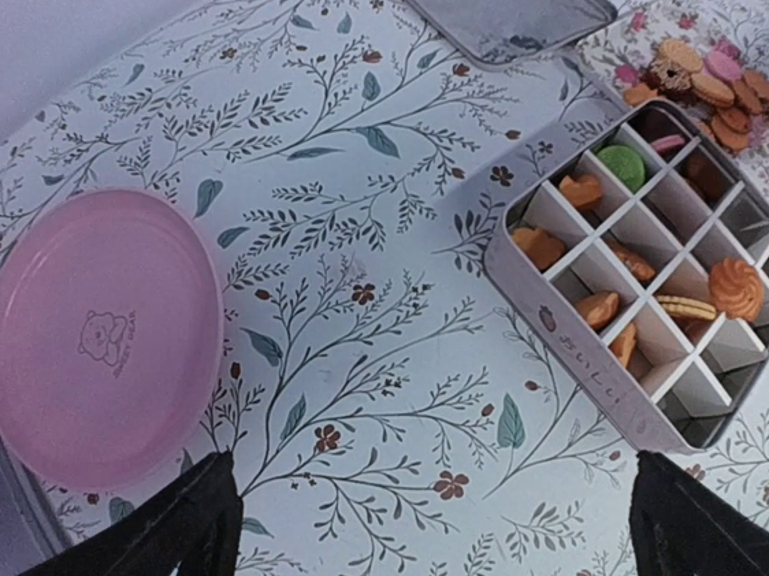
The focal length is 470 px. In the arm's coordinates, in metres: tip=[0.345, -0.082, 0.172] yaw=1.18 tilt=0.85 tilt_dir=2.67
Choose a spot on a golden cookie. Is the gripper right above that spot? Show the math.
Golden cookie: pixel (734, 282)
Where the gripper would land: (409, 455)
Error right in the picture ≈ 0.192 m
Error up in the picture ≈ 0.087 m
Picture right, in the arm's axes = (cos(yaw), sin(yaw)) = (cos(1.18), sin(1.18)) = (0.381, 0.925)
Picture up, in the arm's axes = (-sin(yaw), cos(yaw)) = (-0.925, 0.381)
Move = error right * picture right + error up * picture up = 0.192 * (0.381, 0.925) + 0.087 * (-0.925, 0.381) = (-0.007, 0.211) m
Target = tip + move = (0.345, -0.082) + (-0.007, 0.211) = (0.338, 0.129) m
Distance to move = sqrt((-0.007)^2 + 0.211^2) = 0.211 m
Lined up (within 0.02 m)? 0.211 >= 0.02, so no
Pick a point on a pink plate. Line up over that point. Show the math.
Pink plate: pixel (111, 296)
Where the gripper would land: (409, 455)
Error right in the picture ≈ -0.202 m
Error up in the picture ≈ 0.086 m
Picture right, in the arm's axes = (cos(yaw), sin(yaw)) = (cos(1.18), sin(1.18)) = (0.381, 0.925)
Picture up, in the arm's axes = (-sin(yaw), cos(yaw)) = (-0.925, 0.381)
Move = error right * picture right + error up * picture up = -0.202 * (0.381, 0.925) + 0.086 * (-0.925, 0.381) = (-0.157, -0.154) m
Target = tip + move = (0.345, -0.082) + (-0.157, -0.154) = (0.188, -0.236) m
Distance to move = sqrt((-0.157)^2 + (-0.154)^2) = 0.220 m
Lined up to begin with (within 0.02 m)? 0.220 >= 0.02, so no
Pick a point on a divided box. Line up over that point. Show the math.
Divided box: pixel (686, 382)
Where the gripper would land: (409, 455)
Error right in the picture ≈ 0.165 m
Error up in the picture ≈ 0.033 m
Picture right, in the arm's axes = (cos(yaw), sin(yaw)) = (cos(1.18), sin(1.18)) = (0.381, 0.925)
Picture up, in the arm's axes = (-sin(yaw), cos(yaw)) = (-0.925, 0.381)
Move = error right * picture right + error up * picture up = 0.165 * (0.381, 0.925) + 0.033 * (-0.925, 0.381) = (0.032, 0.165) m
Target = tip + move = (0.345, -0.082) + (0.032, 0.165) = (0.377, 0.083) m
Distance to move = sqrt(0.032^2 + 0.165^2) = 0.168 m
Lined up to begin with (within 0.02 m)? 0.168 >= 0.02, so no
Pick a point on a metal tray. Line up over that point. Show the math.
Metal tray: pixel (502, 2)
Where the gripper would land: (409, 455)
Error right in the picture ≈ 0.083 m
Error up in the picture ≈ 0.388 m
Picture right, in the arm's axes = (cos(yaw), sin(yaw)) = (cos(1.18), sin(1.18)) = (0.381, 0.925)
Picture up, in the arm's axes = (-sin(yaw), cos(yaw)) = (-0.925, 0.381)
Move = error right * picture right + error up * picture up = 0.083 * (0.381, 0.925) + 0.388 * (-0.925, 0.381) = (-0.327, 0.225) m
Target = tip + move = (0.345, -0.082) + (-0.327, 0.225) = (0.018, 0.143) m
Distance to move = sqrt((-0.327)^2 + 0.225^2) = 0.397 m
Lined up to begin with (within 0.02 m)? 0.397 >= 0.02, so no
